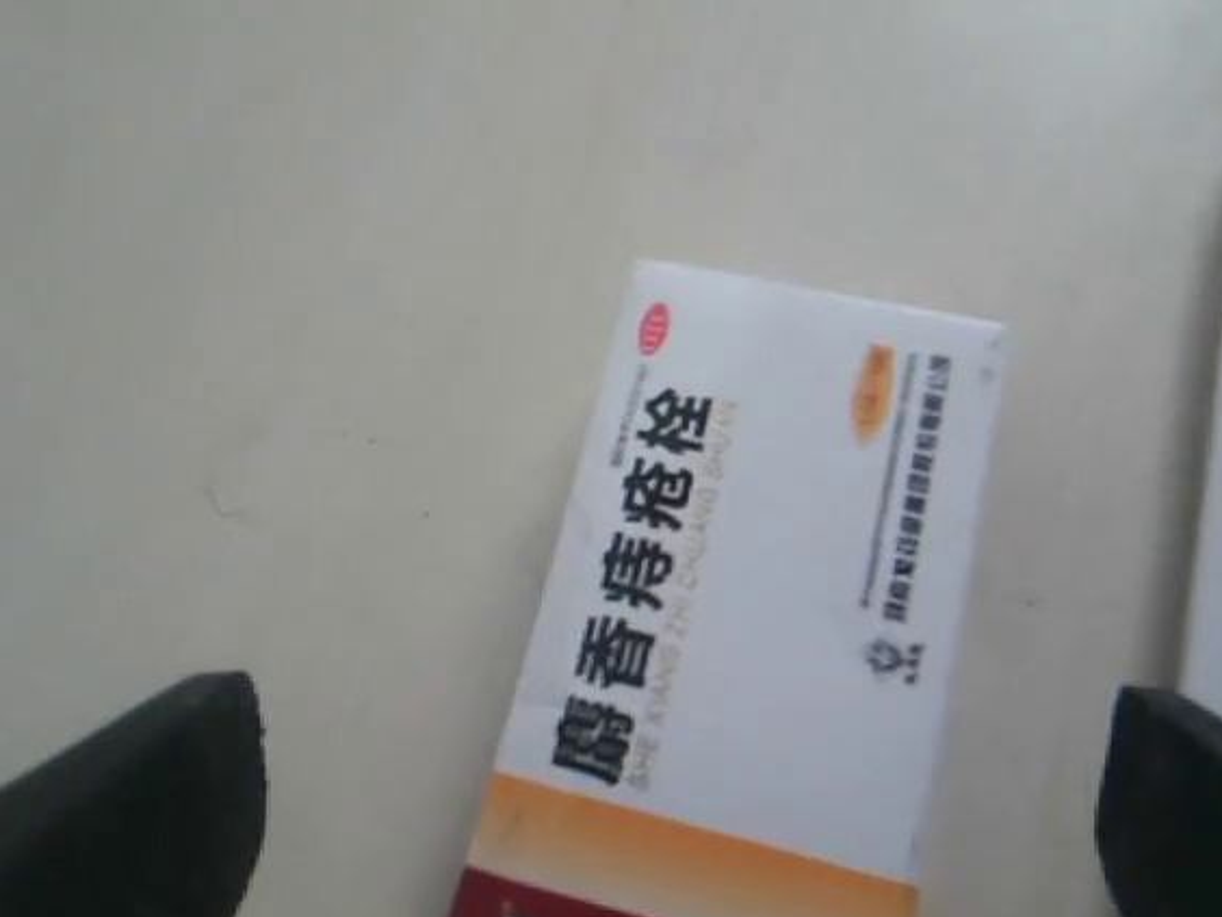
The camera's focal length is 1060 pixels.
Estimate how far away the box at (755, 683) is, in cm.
13.5
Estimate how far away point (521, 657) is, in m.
0.18
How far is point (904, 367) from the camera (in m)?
0.14
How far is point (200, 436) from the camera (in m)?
0.20
